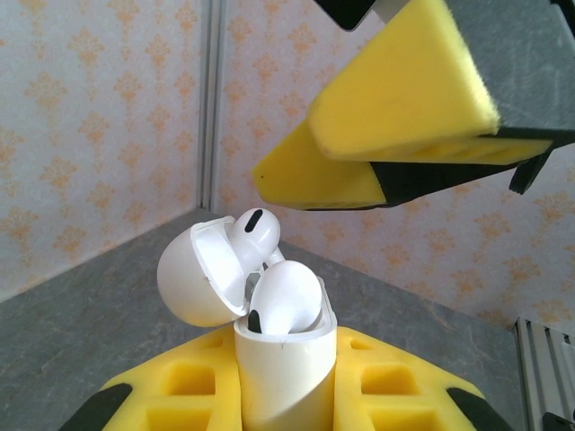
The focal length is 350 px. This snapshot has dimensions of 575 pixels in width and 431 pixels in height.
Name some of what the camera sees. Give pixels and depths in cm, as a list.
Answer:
- open charging case [286,378]: 6.3 cm

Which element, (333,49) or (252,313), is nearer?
(252,313)

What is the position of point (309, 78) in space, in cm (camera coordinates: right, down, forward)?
(5.1, -26.7, 68.2)

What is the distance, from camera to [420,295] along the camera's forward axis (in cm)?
66.7

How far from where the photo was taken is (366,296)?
644mm

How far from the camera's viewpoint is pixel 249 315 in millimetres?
70

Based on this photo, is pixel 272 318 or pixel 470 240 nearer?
pixel 272 318

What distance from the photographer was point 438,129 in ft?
0.245

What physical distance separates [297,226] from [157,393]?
75.6cm

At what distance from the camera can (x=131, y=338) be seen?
1.604ft

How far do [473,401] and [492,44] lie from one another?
0.229ft

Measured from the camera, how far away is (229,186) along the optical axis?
868 mm

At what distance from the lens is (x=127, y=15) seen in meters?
0.572

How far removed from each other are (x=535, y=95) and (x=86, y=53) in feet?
2.041

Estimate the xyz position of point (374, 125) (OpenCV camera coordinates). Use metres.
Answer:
(0.021, -0.021, 0.080)

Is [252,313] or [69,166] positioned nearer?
[252,313]

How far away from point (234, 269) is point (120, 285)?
57.4cm

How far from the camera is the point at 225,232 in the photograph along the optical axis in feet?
0.292
